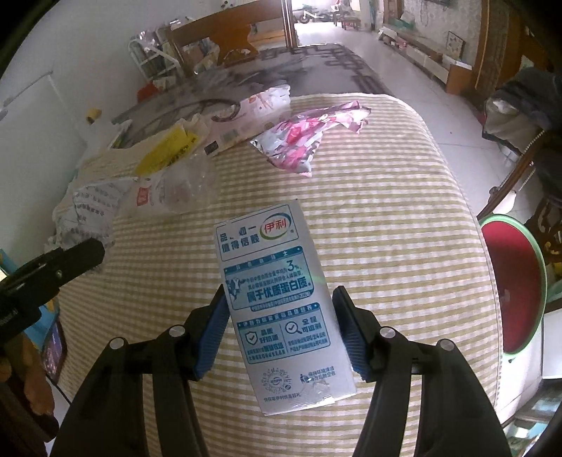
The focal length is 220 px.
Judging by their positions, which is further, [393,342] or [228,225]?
[228,225]

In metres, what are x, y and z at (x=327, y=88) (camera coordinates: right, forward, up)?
(0.082, 0.309, 0.261)

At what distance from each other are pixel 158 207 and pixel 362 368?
0.23 m

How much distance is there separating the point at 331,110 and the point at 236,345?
10.37 inches

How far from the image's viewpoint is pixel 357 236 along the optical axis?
0.19 m

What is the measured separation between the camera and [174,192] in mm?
193

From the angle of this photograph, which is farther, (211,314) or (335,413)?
(335,413)

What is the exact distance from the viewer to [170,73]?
755 millimetres

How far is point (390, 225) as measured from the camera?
0.611 ft

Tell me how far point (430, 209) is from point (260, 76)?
1.429 ft

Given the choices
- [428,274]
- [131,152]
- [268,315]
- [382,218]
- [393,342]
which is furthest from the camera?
[131,152]

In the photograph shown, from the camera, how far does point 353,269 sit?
0.584 ft

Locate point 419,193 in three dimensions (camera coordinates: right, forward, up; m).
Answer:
(0.147, 0.194, 0.046)

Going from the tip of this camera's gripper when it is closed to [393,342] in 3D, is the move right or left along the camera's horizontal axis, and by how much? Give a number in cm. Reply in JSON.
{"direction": "right", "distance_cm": 4.2}

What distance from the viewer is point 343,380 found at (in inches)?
3.36

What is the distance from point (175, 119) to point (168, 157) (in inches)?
8.93

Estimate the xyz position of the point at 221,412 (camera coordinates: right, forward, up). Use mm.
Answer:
(-54, 143, -161)

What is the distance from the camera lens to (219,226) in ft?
0.38

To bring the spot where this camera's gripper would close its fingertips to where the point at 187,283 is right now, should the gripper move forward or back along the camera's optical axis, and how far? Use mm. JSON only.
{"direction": "forward", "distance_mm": 75}

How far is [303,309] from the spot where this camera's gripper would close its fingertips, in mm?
33

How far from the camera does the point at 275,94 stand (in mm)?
252

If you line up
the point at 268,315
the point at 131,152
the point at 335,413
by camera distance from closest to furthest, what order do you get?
the point at 268,315 → the point at 335,413 → the point at 131,152

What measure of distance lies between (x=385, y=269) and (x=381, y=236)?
0.103ft

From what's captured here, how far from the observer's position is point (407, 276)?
16.4 cm

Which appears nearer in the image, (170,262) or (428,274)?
(428,274)

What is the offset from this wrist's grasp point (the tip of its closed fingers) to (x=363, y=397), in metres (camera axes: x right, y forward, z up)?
(0.065, 0.000, -0.093)

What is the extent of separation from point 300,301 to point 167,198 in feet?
0.56
